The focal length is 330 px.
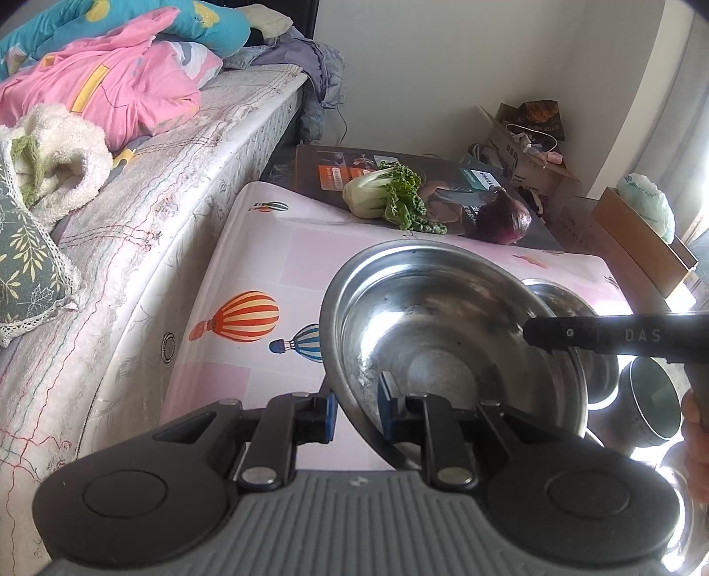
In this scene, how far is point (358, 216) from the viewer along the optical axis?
0.513 meters

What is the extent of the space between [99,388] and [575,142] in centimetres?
186.6

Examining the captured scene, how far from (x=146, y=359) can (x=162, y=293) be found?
9.0cm

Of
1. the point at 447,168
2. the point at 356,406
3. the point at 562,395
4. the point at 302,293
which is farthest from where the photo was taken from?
the point at 447,168

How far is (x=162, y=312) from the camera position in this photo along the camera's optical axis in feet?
1.258

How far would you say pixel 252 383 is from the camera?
0.864 ft

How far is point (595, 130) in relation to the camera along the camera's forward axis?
108.3 cm

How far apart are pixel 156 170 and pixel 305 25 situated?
136.2 cm

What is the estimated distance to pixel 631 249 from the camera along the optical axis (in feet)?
2.445

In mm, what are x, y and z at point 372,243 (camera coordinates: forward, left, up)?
(406, -18, 73)

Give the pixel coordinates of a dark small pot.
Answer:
[651, 398]

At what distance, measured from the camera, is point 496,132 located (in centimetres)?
149.3

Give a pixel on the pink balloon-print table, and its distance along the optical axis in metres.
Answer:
(266, 266), 0.356 metres

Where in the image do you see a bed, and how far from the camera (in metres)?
[155, 199], 0.330 metres

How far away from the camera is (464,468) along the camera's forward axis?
6.2 cm

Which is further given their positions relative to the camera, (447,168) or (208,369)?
(447,168)

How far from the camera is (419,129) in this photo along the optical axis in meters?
1.591

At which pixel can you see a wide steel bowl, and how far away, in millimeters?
(434, 319), 197 millimeters

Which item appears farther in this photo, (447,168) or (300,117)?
(300,117)

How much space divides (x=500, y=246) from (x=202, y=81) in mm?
839

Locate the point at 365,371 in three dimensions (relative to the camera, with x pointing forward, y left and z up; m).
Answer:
(0.167, -0.004, -0.035)
